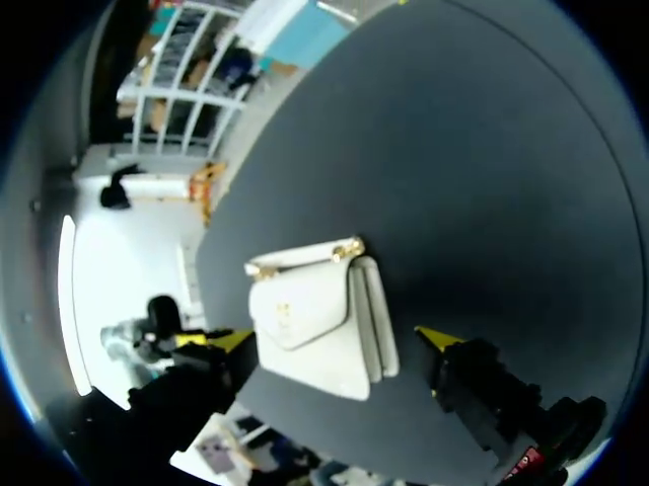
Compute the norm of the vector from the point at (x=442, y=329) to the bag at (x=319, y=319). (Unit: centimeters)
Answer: About 11.3 cm apart.
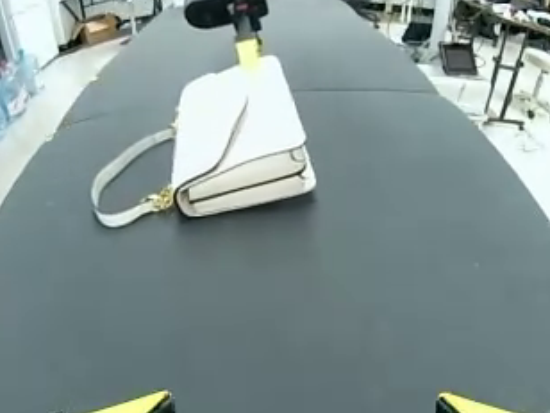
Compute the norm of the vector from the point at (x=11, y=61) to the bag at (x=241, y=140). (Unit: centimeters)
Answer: About 391.3 cm apart.
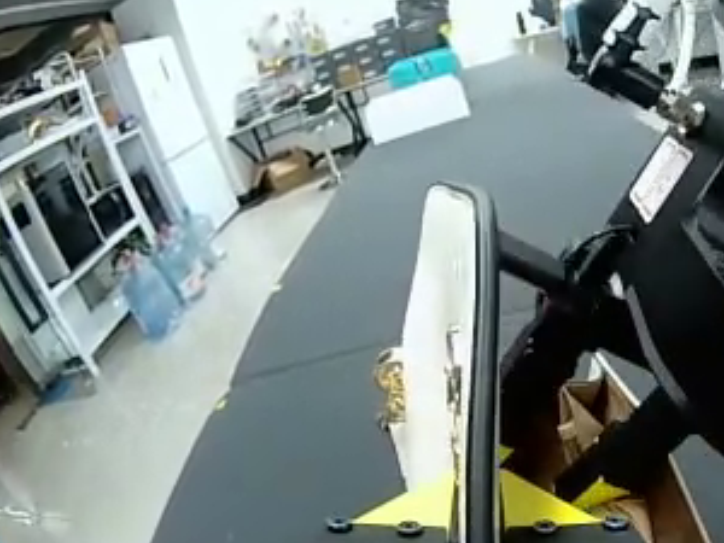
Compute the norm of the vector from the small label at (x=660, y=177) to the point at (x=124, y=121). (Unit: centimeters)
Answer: About 476.4 cm apart.
